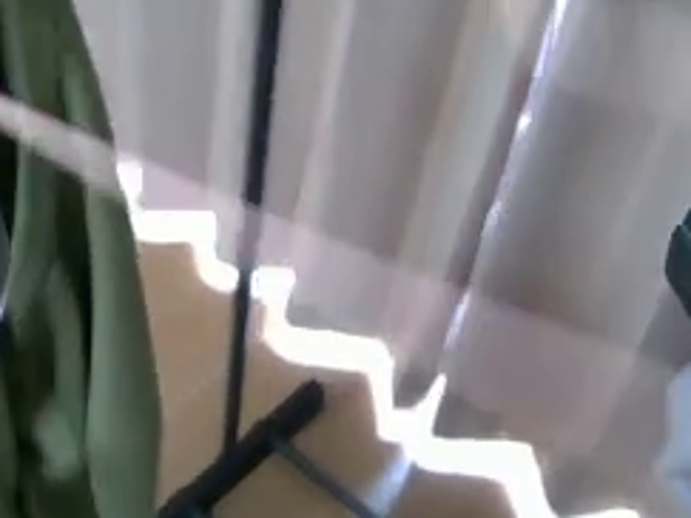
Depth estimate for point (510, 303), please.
Point (510, 303) sits about 110 centimetres away.
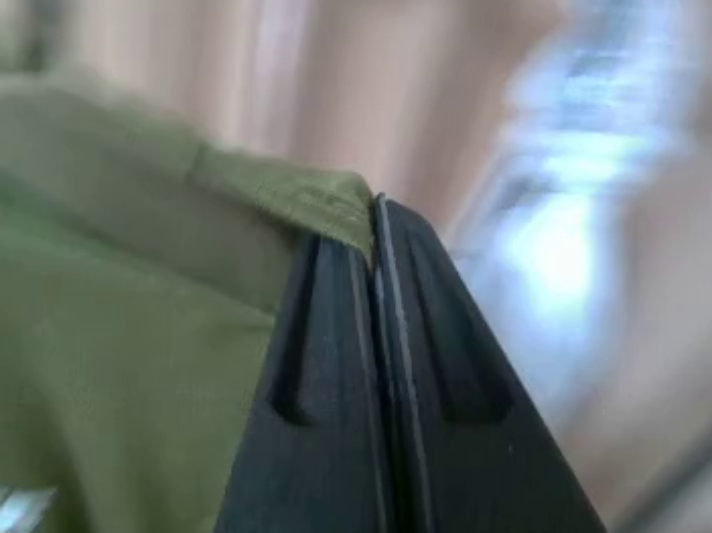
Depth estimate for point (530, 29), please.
Point (530, 29) sits about 67 centimetres away.
